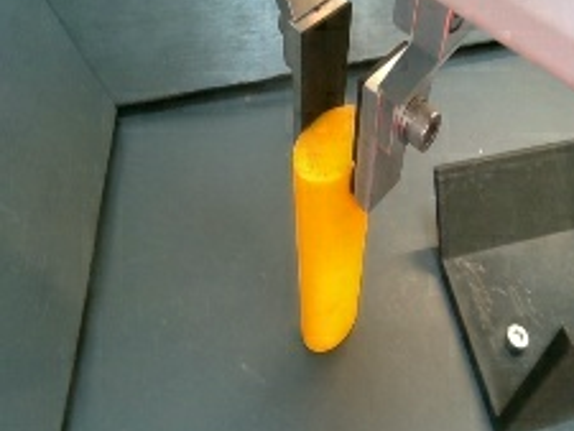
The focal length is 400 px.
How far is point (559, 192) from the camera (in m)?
0.234
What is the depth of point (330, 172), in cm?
14.8
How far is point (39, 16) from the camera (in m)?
0.277
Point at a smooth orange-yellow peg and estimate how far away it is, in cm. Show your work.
Position in the image: (332, 228)
Edge pixels: (296, 231), (365, 227)
Size in pixels = √((365 − 296)² + (231 − 227)²) = 69 px
Physical size ≈ 3.0 cm
Distance = focal length × physical size ÷ size in pixels = 400 × 3.0 ÷ 69 = 17.4 cm
